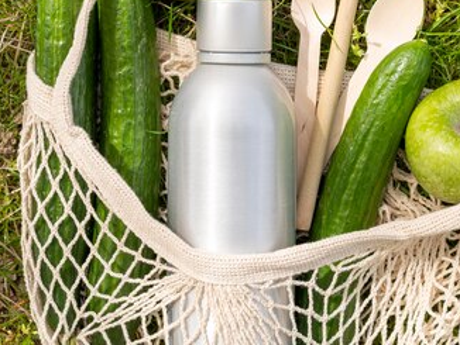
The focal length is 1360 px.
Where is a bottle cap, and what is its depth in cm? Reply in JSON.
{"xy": [234, 24], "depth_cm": 83.7}
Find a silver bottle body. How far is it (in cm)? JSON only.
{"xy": [232, 161], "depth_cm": 83.6}
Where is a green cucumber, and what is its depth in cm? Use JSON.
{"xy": [50, 58], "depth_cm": 87.2}
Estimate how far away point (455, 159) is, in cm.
85.1
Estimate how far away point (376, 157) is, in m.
0.876
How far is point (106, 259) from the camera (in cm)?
87.3
